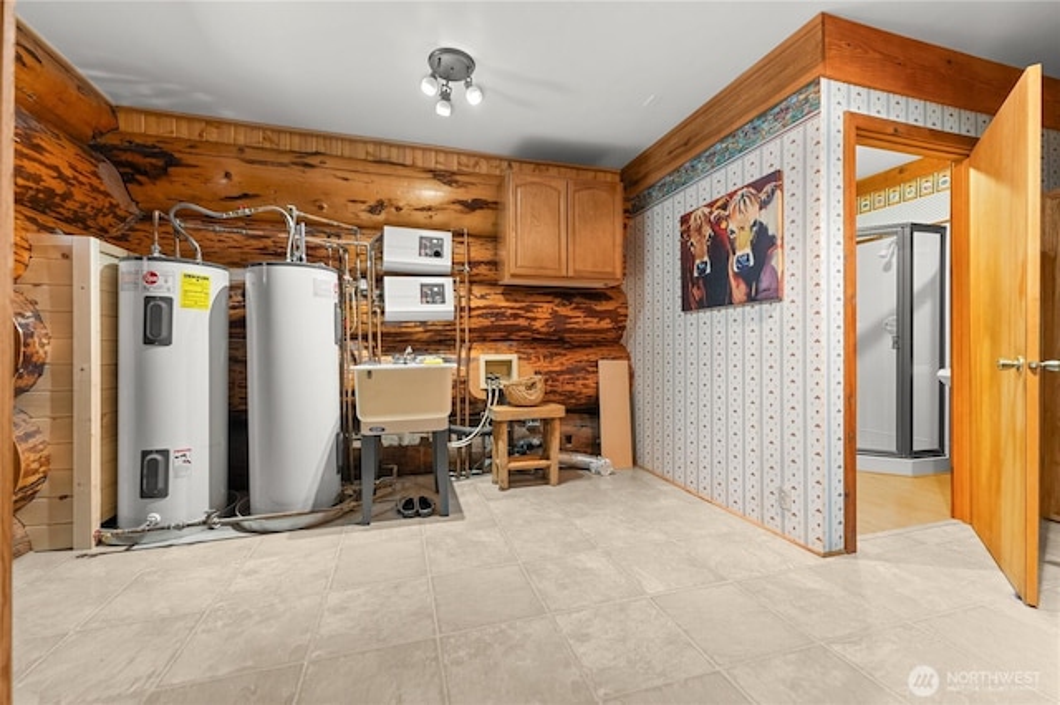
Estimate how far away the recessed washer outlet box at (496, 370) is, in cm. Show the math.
Edge pixels: (479, 371), (518, 371)
Actual span ≈ 33.8 cm
Apparent span = 518 - 479 = 39 px
Focal length ≈ 440 px
Depth = focal length · actual span / apparent span = 440 · 33.8 / 39 = 381.3 cm
